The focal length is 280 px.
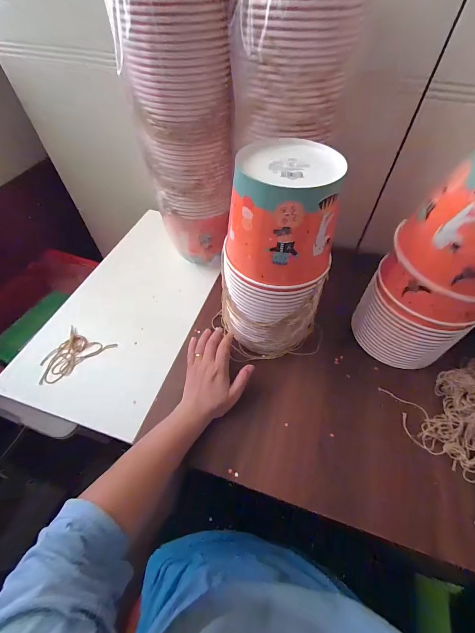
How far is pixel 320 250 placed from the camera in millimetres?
356

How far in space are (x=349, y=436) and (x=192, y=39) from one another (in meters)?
0.602

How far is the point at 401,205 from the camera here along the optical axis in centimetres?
54.5

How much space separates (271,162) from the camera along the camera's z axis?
0.342m

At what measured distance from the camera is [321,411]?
1.501ft

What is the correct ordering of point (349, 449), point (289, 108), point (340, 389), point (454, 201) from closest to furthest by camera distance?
point (454, 201) < point (289, 108) < point (349, 449) < point (340, 389)

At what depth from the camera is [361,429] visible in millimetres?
439

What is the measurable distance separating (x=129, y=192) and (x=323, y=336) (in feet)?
3.206

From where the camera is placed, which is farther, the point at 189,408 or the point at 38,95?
the point at 38,95

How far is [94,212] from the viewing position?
3.412 feet

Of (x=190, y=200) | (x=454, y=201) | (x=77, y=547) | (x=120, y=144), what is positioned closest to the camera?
(x=77, y=547)

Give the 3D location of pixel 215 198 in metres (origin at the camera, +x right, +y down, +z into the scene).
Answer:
(-0.043, -0.231, 0.540)

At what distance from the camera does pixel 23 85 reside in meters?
0.760

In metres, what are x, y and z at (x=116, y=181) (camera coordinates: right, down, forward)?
(-0.459, -0.514, 1.046)

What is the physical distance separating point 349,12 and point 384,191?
0.325m

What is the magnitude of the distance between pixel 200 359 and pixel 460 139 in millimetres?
538

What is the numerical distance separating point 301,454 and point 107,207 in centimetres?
108.1

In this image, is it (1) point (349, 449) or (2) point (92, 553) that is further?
(1) point (349, 449)

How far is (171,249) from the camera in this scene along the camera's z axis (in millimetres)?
699

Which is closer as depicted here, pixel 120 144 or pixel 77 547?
pixel 77 547

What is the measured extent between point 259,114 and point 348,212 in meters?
0.316

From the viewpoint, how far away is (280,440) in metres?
0.431

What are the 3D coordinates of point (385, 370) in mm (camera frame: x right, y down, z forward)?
(264, 97, 492)
